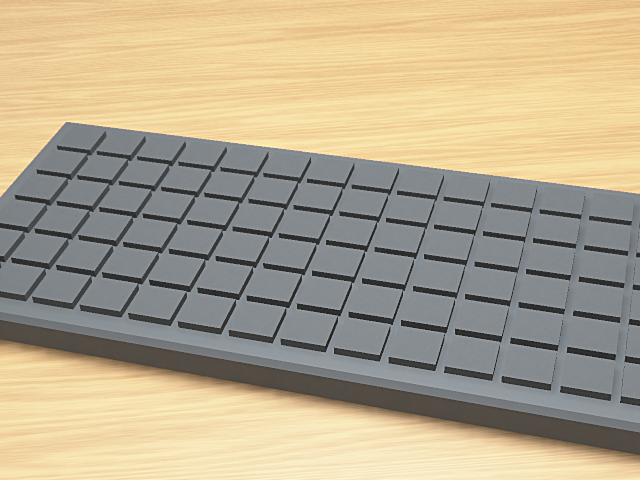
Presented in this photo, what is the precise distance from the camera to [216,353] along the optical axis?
0.39 meters

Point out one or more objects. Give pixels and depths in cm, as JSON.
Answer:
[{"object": "keyboard", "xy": [333, 278], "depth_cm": 41.3}]

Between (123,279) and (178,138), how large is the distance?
99mm

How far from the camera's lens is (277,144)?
514mm

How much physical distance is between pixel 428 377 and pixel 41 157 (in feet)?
0.69

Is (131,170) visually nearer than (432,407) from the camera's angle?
No

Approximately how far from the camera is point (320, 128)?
0.52m

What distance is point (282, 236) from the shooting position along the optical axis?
1.421 ft

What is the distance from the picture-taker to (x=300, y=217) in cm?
44.0

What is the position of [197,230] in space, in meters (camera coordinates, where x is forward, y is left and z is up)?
(0.436, 0.048, 0.004)

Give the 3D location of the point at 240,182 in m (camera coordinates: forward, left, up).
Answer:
(0.461, 0.033, 0.024)

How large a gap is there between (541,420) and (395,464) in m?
0.05

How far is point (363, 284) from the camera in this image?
0.41 meters

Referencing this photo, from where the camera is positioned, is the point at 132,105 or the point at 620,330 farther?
the point at 132,105

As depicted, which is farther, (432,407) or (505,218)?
(505,218)

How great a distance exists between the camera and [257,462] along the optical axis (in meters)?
0.36

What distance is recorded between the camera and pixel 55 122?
21.16 inches

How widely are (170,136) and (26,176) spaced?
65 mm
